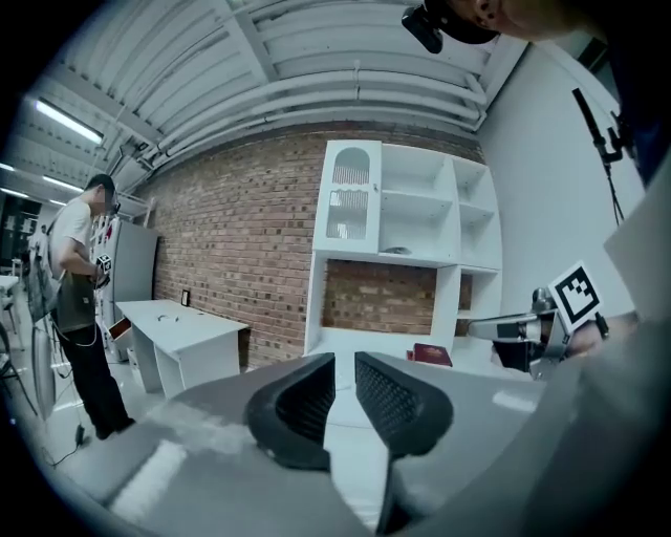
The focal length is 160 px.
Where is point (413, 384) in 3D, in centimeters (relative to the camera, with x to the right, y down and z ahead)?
(3.5, 5.3, 6.1)

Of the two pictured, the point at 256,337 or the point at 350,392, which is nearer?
the point at 350,392

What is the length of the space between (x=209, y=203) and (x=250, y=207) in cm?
52.8

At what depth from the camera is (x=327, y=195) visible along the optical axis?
0.718 meters

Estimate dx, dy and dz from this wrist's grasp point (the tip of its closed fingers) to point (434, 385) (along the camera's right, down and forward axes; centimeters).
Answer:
(3.5, -0.2, -5.4)

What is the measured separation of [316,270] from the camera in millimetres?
759

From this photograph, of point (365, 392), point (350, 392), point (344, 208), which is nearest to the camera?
point (365, 392)

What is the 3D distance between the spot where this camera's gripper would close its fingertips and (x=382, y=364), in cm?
2.8

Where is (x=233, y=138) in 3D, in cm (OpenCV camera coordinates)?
(-114.2, -143.6, 121.5)

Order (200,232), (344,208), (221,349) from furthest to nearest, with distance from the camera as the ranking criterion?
1. (200,232)
2. (221,349)
3. (344,208)

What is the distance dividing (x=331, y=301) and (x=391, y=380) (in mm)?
949

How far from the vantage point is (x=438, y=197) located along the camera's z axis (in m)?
0.683

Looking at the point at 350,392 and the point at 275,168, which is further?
the point at 275,168

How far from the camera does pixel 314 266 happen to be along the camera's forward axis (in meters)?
0.723

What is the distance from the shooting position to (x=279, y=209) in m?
1.085

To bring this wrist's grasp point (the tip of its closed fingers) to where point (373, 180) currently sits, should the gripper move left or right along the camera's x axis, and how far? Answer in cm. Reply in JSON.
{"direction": "right", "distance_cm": 15.7}

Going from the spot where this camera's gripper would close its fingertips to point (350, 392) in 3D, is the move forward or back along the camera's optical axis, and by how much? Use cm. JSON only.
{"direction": "forward", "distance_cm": 35.5}

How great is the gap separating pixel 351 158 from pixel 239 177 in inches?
42.21

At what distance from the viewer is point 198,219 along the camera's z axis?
3.877 feet

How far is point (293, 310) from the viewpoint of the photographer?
1.032 m

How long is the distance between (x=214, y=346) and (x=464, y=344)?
59.61 inches

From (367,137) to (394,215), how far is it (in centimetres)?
76.0

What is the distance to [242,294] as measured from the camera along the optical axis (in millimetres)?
1080

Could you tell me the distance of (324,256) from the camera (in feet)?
2.899

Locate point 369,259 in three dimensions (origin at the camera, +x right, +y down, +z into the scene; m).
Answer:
(0.168, -0.071, 0.875)

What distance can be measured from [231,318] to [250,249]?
1.859ft
